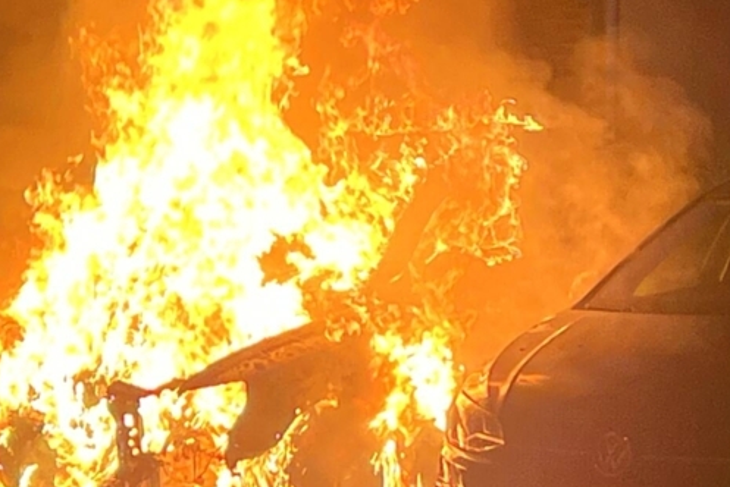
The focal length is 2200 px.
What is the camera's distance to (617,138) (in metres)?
14.0

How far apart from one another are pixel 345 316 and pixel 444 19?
5.04 m

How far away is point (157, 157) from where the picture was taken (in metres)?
10.4

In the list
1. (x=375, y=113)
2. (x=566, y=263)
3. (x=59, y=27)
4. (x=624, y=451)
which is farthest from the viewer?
(x=59, y=27)

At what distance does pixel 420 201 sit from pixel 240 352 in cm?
175

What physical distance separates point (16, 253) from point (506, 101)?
3530 millimetres

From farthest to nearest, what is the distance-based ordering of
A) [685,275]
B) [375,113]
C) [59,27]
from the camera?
[59,27] → [375,113] → [685,275]

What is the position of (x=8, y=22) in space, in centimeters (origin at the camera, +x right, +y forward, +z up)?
(-294, 1809, 182)

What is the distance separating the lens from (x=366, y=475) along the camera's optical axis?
9.63 m

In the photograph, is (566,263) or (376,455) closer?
(376,455)

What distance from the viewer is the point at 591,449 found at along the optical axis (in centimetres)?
774

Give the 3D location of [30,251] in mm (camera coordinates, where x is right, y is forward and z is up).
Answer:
(-1581, 10349, -38)

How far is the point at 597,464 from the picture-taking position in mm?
7699

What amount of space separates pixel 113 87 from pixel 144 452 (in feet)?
7.06

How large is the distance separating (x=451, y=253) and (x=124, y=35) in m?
1.95

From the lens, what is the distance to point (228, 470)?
9334 mm

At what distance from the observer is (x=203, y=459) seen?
9.39 m

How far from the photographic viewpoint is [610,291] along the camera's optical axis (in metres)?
9.18

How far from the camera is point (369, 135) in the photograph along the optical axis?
10812mm

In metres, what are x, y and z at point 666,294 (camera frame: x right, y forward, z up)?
(1.23, 9.05, -0.21)

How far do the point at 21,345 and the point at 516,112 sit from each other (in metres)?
4.39

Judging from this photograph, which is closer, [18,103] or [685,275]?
[685,275]

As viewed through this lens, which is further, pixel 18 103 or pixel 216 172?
pixel 18 103
